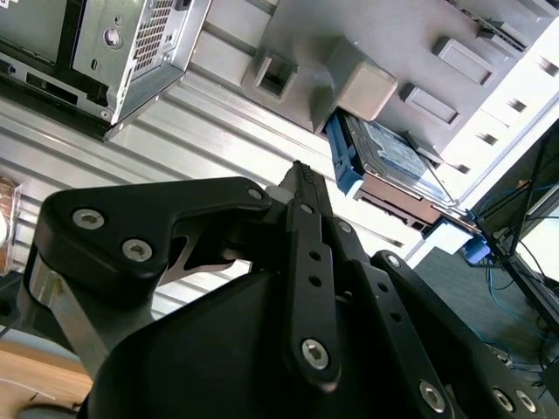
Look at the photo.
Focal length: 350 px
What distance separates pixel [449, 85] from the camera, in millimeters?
The camera is 325 millimeters from pixel [449, 85].

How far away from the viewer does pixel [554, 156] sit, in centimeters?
Around 121.1 centimeters.

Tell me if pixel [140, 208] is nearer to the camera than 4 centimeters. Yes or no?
no

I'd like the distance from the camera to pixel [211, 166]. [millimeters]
I'd estimate 391 millimeters.

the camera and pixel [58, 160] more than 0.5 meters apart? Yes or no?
no

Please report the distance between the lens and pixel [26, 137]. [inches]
That's 14.9 inches.

